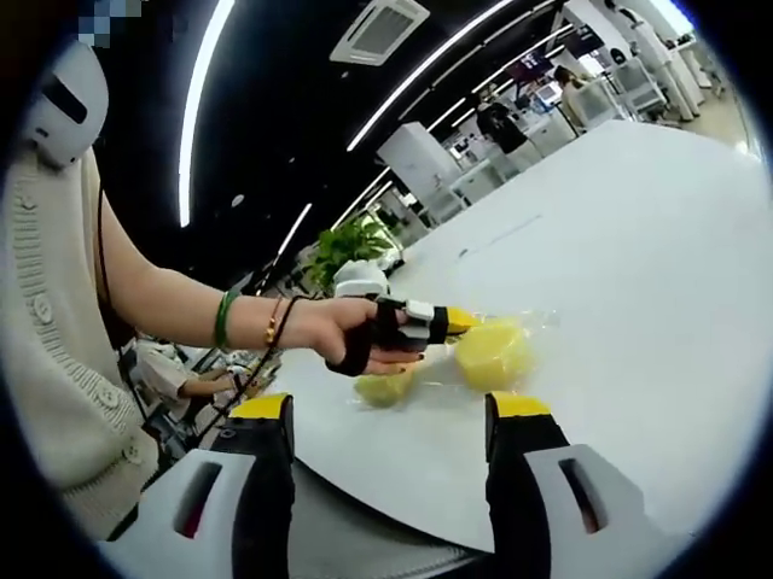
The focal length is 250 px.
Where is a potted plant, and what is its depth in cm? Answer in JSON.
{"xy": [358, 240], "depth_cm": 95.4}
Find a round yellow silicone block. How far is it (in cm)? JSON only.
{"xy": [495, 358], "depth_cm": 21.6}
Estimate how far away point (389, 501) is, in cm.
18.4
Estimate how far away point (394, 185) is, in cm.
557.1
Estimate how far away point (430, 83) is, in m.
4.117
